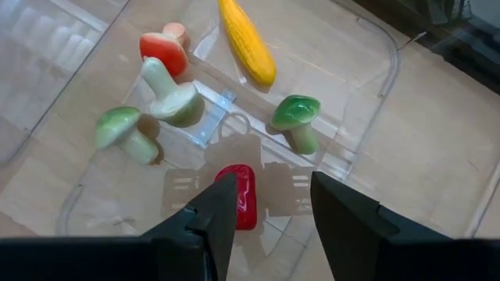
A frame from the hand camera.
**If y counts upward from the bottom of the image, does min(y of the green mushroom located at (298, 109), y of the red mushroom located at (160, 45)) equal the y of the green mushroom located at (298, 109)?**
yes

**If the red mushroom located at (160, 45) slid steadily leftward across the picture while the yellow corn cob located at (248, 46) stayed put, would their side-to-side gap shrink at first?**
no

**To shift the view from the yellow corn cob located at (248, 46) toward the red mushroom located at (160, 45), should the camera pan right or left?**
left

